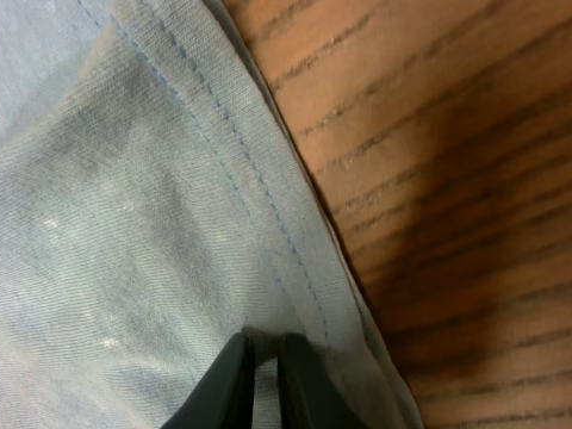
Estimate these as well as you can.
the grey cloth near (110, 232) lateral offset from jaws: 40 millimeters left
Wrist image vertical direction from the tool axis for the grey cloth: up
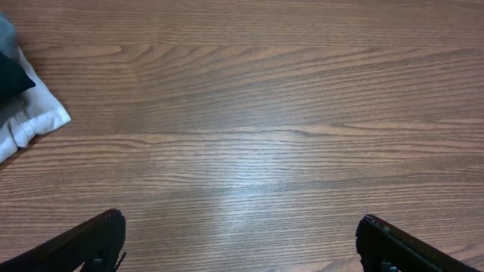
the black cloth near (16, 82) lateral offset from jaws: 193 millimeters left
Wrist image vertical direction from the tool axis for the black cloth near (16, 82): up
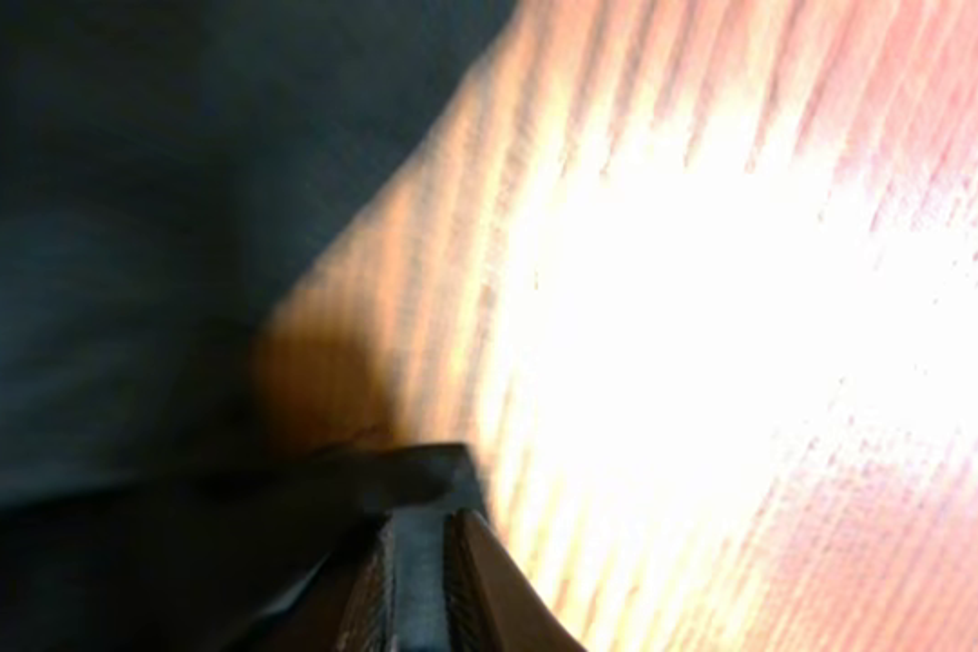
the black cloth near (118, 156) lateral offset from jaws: 51 millimeters left
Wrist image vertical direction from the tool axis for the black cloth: up
